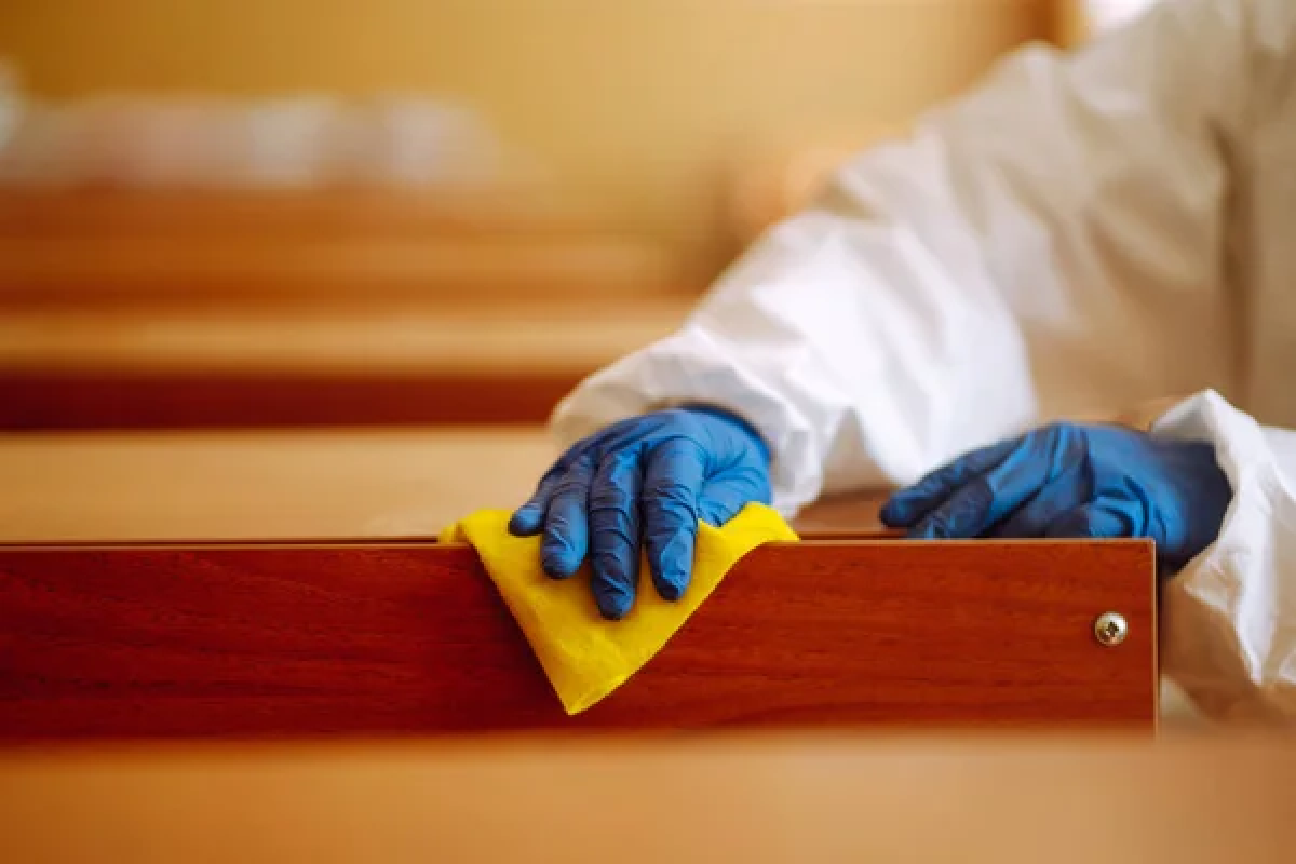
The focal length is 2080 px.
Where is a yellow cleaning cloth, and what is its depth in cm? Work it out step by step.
Position in the image: (575, 612)
Edge pixels: (515, 616), (795, 538)
Apparent size = √((795 - 515)² + (616 - 538)²) = 291 px
Actual size ≈ 13.5 cm
Depth = focal length × actual size / apparent size = 2080 × 13.5 / 291 = 96.5 cm
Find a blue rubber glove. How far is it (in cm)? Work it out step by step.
Position in the image: (1072, 493)
Edge pixels: (882, 510), (1227, 489)
Apparent size = √((1227 - 882)² + (510 - 489)²) = 346 px
Actual size ≈ 18.5 cm
Depth = focal length × actual size / apparent size = 2080 × 18.5 / 346 = 111.2 cm
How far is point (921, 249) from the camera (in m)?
1.406
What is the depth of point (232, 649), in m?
0.980
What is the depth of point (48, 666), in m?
0.983
